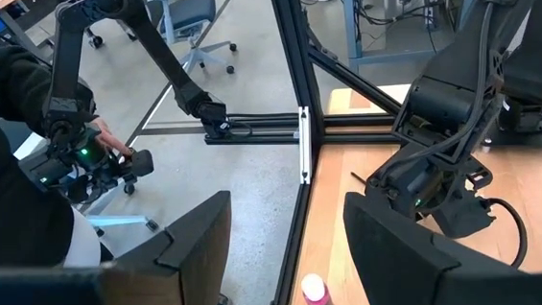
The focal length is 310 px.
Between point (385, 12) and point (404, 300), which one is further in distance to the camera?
point (385, 12)

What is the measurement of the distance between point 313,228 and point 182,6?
2459mm

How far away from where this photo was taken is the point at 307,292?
0.390 meters

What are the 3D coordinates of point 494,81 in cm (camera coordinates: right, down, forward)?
(21.5, -6.9, 30.3)

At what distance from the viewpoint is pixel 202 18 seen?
2.347 m

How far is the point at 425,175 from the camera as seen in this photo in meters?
0.344

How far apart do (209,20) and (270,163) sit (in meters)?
1.304

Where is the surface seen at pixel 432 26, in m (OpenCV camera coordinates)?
(0.961, -0.753, 1.872)

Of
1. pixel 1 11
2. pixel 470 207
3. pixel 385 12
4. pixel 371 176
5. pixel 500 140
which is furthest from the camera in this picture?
pixel 1 11

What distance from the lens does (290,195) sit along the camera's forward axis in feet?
5.401

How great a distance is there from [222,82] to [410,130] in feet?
7.782

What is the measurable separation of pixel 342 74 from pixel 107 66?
3.706 m

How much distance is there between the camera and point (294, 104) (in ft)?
7.082

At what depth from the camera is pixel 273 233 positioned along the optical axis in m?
1.521

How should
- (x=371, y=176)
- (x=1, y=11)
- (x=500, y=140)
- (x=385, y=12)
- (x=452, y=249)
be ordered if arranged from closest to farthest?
(x=452, y=249), (x=371, y=176), (x=500, y=140), (x=385, y=12), (x=1, y=11)

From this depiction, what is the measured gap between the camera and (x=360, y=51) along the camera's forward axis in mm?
1854

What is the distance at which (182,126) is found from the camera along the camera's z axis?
232.7 centimetres

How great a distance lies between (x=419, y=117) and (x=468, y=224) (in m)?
0.154

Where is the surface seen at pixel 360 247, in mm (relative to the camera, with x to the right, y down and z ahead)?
(26, 28, 93)

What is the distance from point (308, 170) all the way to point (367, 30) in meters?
1.736

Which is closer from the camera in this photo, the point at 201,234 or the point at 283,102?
the point at 201,234

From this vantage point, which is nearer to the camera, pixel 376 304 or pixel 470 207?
pixel 376 304

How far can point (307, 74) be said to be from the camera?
558 millimetres
